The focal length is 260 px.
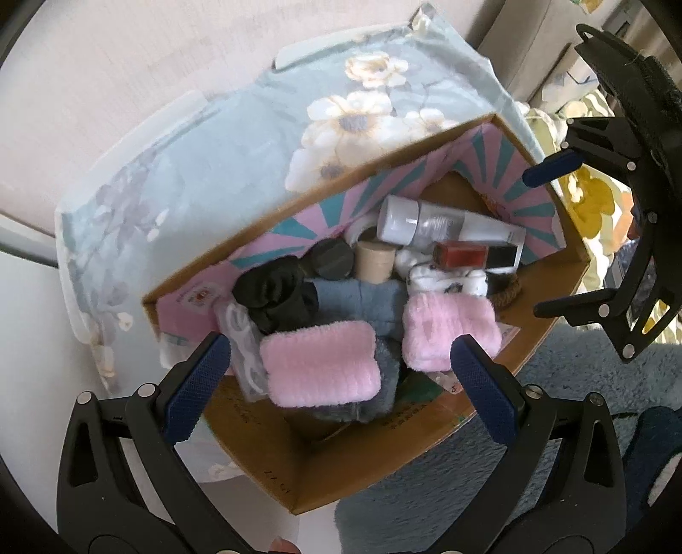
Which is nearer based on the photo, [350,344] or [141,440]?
[141,440]

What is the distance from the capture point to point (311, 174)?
248 millimetres

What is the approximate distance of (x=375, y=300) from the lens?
0.189 meters

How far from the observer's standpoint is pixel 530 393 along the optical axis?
0.065 m

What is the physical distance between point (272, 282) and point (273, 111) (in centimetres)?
22.7

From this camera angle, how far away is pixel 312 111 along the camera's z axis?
10.15 inches

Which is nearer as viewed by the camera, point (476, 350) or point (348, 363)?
point (476, 350)

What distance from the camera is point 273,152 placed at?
0.251 m

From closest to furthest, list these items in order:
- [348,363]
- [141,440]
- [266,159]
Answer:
[141,440] → [348,363] → [266,159]

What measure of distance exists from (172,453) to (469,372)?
10.7 cm

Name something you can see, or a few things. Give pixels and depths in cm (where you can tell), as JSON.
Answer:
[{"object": "floral cloth", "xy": [239, 141], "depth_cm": 25.5}, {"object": "cardboard box", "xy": [409, 452]}, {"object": "black scrunchie", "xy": [277, 298]}, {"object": "grey towel", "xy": [362, 298], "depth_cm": 19.0}]

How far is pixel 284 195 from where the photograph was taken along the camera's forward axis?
245 millimetres

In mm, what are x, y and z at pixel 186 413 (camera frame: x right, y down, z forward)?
(-53, 46, 73)

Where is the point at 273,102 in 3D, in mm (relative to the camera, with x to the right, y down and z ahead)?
(-80, -224, 263)

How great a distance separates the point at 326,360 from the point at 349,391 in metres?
0.023

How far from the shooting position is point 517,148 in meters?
0.147

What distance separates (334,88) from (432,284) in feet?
0.889

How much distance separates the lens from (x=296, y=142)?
252mm
